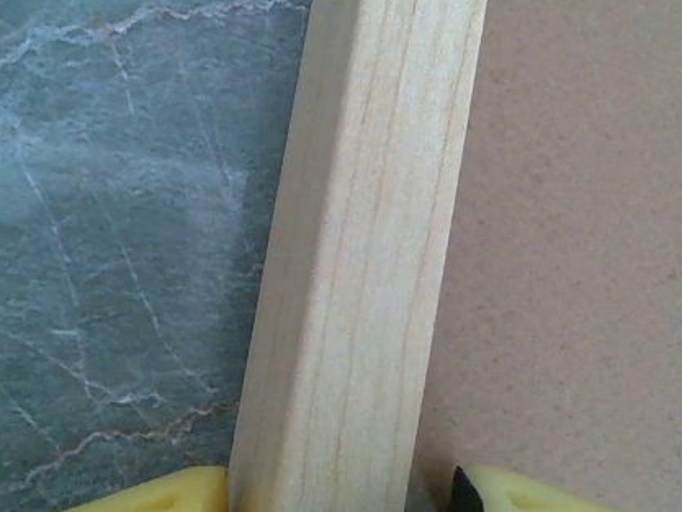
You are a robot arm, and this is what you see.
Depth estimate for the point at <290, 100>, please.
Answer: I'd estimate 0.104 metres.
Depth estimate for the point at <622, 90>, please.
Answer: I'd estimate 0.126 metres.
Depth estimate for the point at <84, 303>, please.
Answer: I'd estimate 0.093 metres.
